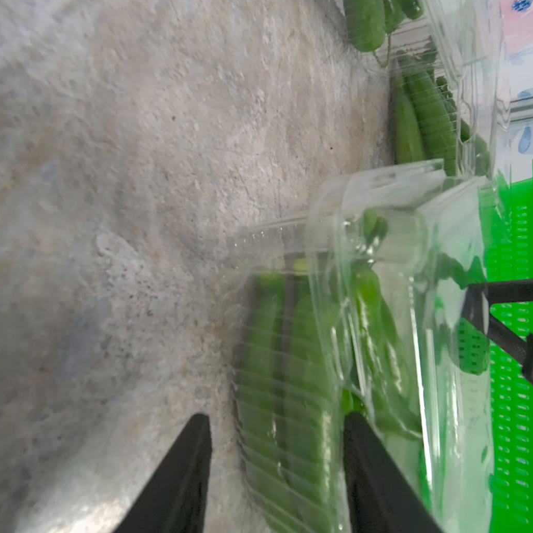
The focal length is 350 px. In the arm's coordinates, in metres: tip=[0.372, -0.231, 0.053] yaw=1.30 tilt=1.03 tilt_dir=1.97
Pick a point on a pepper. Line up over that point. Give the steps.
Pepper: at (259, 396)
Going straight down, the gripper lands at: (189, 394)
Gap right in the image ~ 0.022 m
Gap up in the image ~ -0.004 m
Image right, in the arm's axes = (cos(yaw), sin(yaw)) = (cos(1.30), sin(1.30)) = (0.267, 0.964)
Image up, in the arm's axes = (-sin(yaw), cos(yaw)) = (-0.964, 0.267)
Move = gap right * image right + gap up * image up = 0.022 * (0.267, 0.964) + (-0.004) * (-0.964, 0.267) = (0.010, 0.020) m
New position = tip + move = (0.372, -0.231) + (0.010, 0.020) = (0.382, -0.211) m
Distance to move = sqrt(0.010**2 + 0.020**2) = 0.022 m
Lined up before moving (within 0.02 m)? 0.022 >= 0.02, so no
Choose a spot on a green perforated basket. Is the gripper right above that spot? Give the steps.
Green perforated basket: at (515, 238)
Going straight down, the gripper lands at: (189, 394)
Gap right in the image ~ 0.315 m
Gap up in the image ~ 0.062 m
Image right, in the arm's axes = (cos(yaw), sin(yaw)) = (cos(1.30), sin(1.30)) = (0.267, 0.964)
Image up, in the arm's axes = (-sin(yaw), cos(yaw)) = (-0.964, 0.267)
Move = gap right * image right + gap up * image up = 0.315 * (0.267, 0.964) + 0.062 * (-0.964, 0.267) = (0.024, 0.320) m
New position = tip + move = (0.372, -0.231) + (0.024, 0.320) = (0.396, 0.089) m
Distance to move = sqrt(0.024**2 + 0.320**2) = 0.321 m
Lined up (within 0.02 m)? 0.321 >= 0.02, so no
